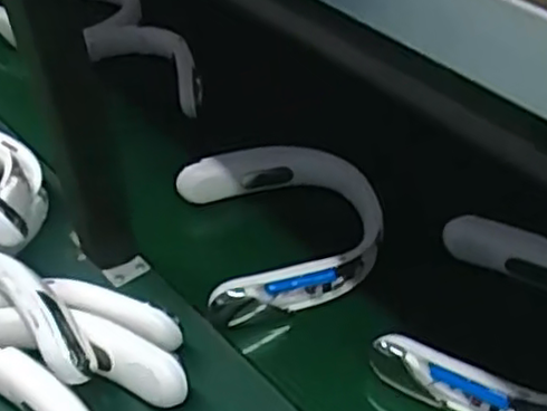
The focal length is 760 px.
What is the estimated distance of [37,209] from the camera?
2.662ft

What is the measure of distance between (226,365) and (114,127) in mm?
418

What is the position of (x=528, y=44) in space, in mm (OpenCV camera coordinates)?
(94, -60, 280)

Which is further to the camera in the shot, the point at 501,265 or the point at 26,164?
the point at 26,164

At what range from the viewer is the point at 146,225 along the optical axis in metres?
0.870

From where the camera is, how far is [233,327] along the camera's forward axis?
738mm

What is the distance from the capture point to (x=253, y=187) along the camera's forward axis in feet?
2.840

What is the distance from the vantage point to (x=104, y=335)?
0.660 meters

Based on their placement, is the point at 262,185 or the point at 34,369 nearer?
the point at 34,369

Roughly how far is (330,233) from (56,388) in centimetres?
37.3

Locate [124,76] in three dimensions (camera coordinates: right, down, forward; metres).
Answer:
(-0.208, -0.180, 1.067)

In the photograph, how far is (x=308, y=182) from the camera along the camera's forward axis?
86.1 centimetres

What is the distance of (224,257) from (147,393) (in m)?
0.266

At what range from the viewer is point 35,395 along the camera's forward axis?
628mm

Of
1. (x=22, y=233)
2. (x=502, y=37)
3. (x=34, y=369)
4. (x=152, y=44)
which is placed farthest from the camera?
(x=152, y=44)

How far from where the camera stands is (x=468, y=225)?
75.3cm

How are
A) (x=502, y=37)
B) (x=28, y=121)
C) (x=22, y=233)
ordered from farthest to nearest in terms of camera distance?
(x=28, y=121) > (x=22, y=233) > (x=502, y=37)

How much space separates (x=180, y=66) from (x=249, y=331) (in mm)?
400

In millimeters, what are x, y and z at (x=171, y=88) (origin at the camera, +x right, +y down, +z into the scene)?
(-140, -159, 1043)

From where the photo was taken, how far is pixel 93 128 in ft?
3.255

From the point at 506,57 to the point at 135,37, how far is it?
0.855 m

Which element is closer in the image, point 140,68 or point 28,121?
point 140,68

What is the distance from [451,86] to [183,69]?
36.9 cm
